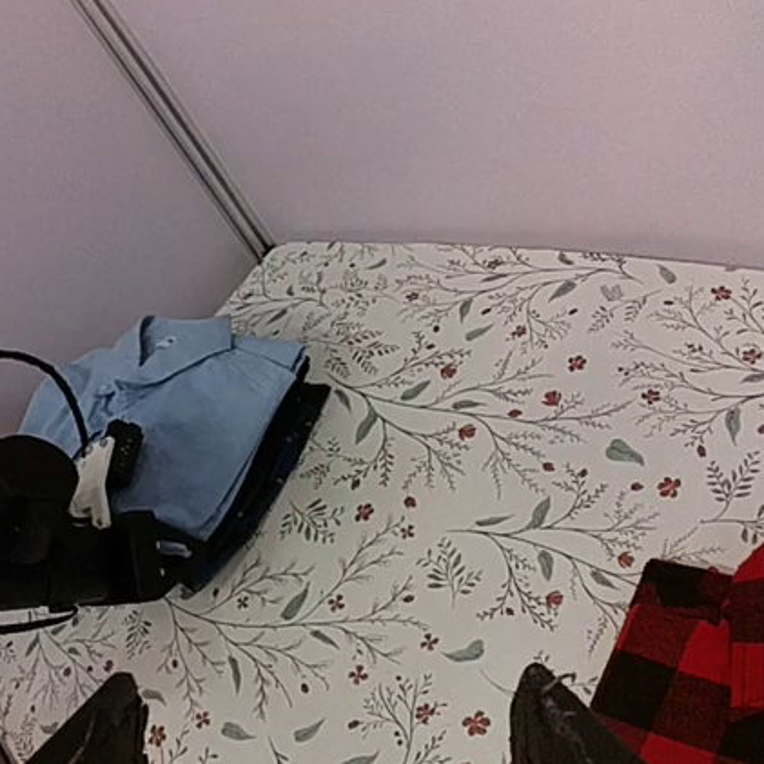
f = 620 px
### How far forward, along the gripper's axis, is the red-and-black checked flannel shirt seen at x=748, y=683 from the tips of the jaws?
0.085 metres more.

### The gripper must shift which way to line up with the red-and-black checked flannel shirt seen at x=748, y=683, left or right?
Confirmed: right.

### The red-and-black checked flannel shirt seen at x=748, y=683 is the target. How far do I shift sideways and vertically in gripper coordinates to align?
Go 0.215 metres right and 0.149 metres down.

